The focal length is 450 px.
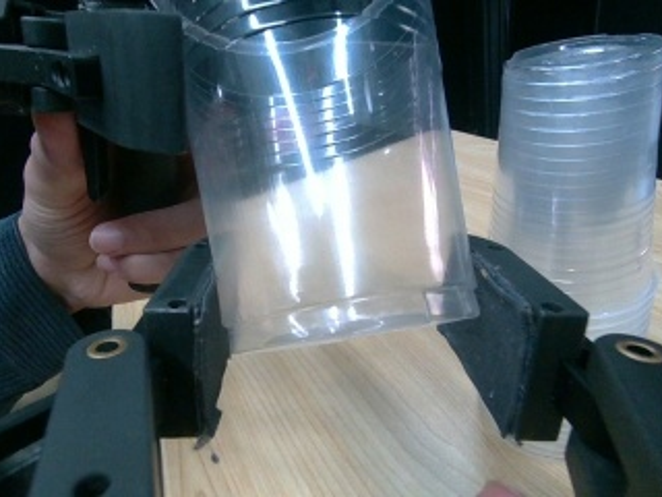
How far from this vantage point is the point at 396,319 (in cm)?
7.5

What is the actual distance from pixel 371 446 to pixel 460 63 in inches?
56.17

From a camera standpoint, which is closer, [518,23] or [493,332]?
[493,332]

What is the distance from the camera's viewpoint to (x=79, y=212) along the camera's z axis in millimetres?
195

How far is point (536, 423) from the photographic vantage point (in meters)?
0.076

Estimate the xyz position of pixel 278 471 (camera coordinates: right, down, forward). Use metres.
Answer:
(-0.029, 0.123, 0.246)

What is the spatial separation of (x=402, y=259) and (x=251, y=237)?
2.6 cm

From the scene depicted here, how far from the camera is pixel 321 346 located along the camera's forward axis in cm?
32.6

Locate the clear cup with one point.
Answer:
[325, 177]

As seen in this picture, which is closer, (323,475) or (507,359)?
(507,359)

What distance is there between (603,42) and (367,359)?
0.715ft

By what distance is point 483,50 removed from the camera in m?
1.381

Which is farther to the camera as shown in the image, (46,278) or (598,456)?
(46,278)

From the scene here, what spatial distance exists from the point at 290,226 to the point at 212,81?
0.028 metres

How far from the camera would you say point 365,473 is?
239mm

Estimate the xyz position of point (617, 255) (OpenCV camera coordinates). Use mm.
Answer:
(108, 3, 177)

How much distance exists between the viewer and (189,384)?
7.0 centimetres

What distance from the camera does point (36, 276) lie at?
0.226 metres
